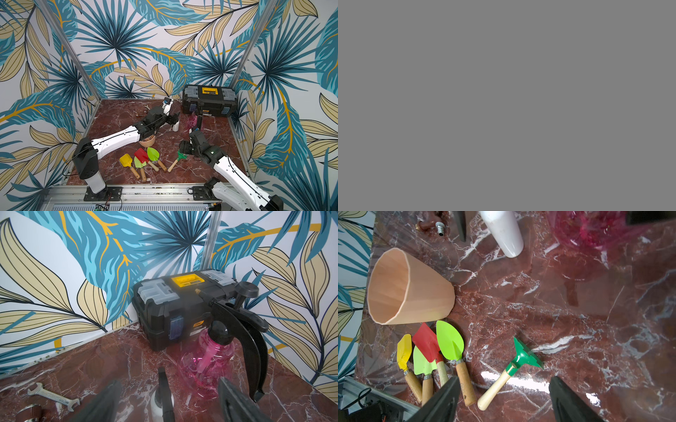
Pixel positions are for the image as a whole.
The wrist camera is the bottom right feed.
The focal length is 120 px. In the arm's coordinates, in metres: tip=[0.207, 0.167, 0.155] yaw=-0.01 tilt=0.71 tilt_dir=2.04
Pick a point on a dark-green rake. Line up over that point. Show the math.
Dark-green rake: at (523, 357)
Spot straight below the gripper: (531, 355)
Gap right in the picture ≈ -0.016 m
Gap up in the picture ≈ -0.003 m
Picture right, in the arm's axes = (cos(yaw), sin(yaw)) = (cos(-0.01), sin(-0.01)) = (1.000, -0.010)
Picture up, in the arm's axes = (-sin(yaw), cos(yaw)) = (0.010, 1.000)
Move = gap right × picture right + gap up × picture up = -0.016 × (1.000, -0.010) + (-0.003) × (0.010, 1.000) = (-0.016, -0.003) m
New position = tip + move = (0.207, 0.167) + (-0.016, -0.003) = (0.191, 0.164) m
Distance to move = √((-0.016)² + (-0.003)²) = 0.016 m
Lined up already (within 0.02 m)? 0.016 < 0.02, so yes
